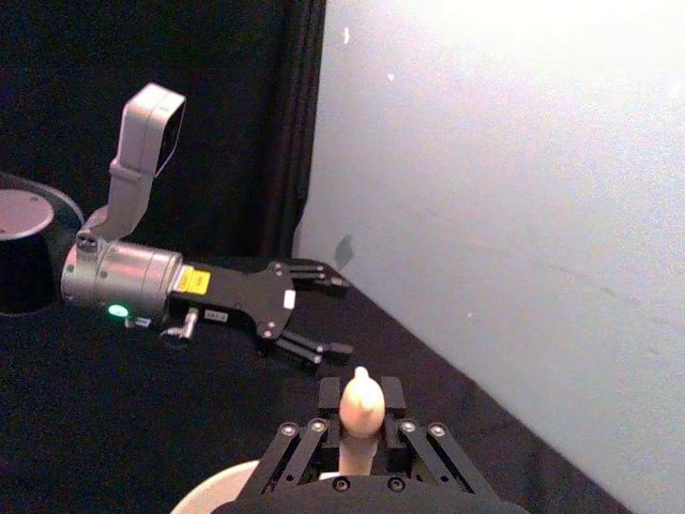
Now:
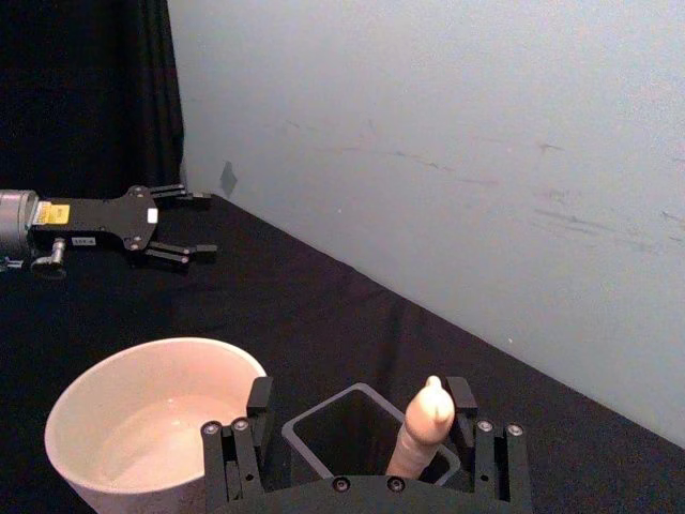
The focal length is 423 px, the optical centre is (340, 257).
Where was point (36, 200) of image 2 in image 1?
[180, 264]
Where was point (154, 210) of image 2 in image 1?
[292, 293]
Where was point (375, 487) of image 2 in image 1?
on the gripper
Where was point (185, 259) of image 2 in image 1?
[318, 359]
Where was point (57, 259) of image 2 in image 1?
[187, 334]
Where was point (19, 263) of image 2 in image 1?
[147, 322]
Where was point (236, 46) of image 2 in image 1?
[381, 127]
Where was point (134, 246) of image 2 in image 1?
[267, 333]
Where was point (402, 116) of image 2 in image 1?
[574, 228]
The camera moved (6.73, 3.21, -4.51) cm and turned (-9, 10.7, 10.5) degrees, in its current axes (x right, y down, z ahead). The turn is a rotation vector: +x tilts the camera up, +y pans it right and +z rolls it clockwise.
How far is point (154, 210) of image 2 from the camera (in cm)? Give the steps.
Match in image 1: (292, 293)
Lens distortion: small
Without the rotation = (292, 293) rotated by (9, -10.7, -10.5) degrees = (211, 243)
Disparity in x = 211 - 154 = 57 px
Pixels from centre = 211 - 340 = -129 px
Depth = (focal length * move right - pixels from centre * move ahead) / disparity = (423 * 6.73 - (-129) * (-4.51)) / 57 = (2846.79 - 581.79) / 57 = 2265 / 57 = 39.7 cm
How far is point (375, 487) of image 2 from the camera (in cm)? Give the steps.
Match in image 1: it moves with the camera, so can't triangulate
Depth ≈ 9.7 cm
